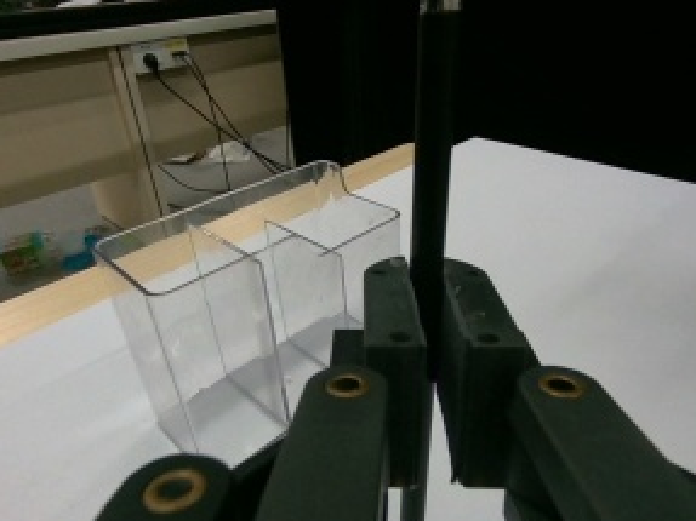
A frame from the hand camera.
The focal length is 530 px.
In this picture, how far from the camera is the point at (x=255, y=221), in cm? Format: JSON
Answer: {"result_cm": 27}
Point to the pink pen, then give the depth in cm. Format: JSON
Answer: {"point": null, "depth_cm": null}
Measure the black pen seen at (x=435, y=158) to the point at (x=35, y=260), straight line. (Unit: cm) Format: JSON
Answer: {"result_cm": 203}
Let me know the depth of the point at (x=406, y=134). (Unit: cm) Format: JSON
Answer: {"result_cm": 137}
